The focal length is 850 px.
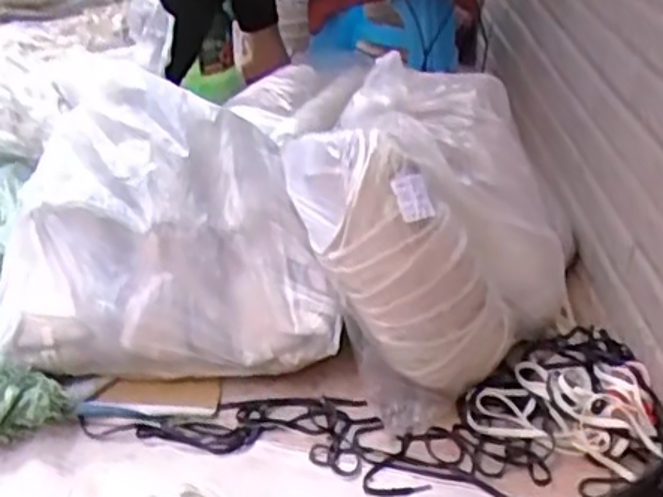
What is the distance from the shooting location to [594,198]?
1.262 m

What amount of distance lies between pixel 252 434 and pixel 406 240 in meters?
0.288

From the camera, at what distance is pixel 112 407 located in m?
1.020

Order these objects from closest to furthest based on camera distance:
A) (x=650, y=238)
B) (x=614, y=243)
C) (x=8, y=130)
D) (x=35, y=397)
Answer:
1. (x=35, y=397)
2. (x=650, y=238)
3. (x=614, y=243)
4. (x=8, y=130)

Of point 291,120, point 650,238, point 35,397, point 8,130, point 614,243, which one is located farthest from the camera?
point 8,130

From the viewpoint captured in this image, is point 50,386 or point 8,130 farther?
point 8,130

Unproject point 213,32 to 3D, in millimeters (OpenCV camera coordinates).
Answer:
(-253, -463, 1831)

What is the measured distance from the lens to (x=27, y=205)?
1099 millimetres

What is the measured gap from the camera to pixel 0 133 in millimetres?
1560

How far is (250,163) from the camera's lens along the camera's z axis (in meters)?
1.118

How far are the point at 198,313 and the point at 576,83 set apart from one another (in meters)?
0.819

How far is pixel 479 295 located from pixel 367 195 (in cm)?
17.8

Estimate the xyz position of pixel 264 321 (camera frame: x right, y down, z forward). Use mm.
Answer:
(-82, 89, 1047)

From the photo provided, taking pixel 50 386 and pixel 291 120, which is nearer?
pixel 50 386

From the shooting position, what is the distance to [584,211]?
4.239 feet

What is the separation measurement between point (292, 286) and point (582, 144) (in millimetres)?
582

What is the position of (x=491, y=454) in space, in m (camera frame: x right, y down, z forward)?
(0.182, 0.234, 0.963)

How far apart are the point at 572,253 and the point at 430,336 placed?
0.435 m

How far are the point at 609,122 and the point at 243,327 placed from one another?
62.4 cm

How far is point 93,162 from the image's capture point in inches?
43.43

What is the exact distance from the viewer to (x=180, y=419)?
1010 millimetres

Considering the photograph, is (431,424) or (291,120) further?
(291,120)

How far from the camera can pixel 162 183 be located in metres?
1.065
